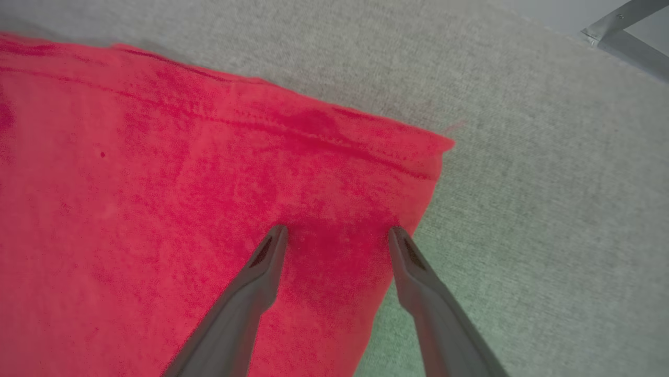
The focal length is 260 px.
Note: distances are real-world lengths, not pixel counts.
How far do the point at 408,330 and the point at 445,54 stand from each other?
0.469 ft

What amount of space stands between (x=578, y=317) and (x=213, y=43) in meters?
0.24

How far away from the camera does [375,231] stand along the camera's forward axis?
116 mm

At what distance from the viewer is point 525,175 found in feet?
0.44

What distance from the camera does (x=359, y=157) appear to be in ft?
0.41

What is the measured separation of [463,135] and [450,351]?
107 mm

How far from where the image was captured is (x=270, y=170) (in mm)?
117

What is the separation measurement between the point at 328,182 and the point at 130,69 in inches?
4.22

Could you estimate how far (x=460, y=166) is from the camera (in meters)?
0.13

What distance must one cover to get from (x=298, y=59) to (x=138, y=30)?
0.292 ft

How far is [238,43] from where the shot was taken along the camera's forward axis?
5.31 inches

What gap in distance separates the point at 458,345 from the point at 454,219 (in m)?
0.08

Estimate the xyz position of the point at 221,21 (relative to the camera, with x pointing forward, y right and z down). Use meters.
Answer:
(0.135, -0.060, -0.089)

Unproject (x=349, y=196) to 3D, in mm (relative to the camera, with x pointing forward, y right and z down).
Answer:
(124, 8, 4)

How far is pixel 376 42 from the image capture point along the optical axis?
136 millimetres

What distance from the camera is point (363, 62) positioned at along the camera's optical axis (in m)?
0.14

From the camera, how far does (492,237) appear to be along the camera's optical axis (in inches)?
5.16

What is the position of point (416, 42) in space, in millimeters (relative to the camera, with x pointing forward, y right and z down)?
(135, 44, -77)
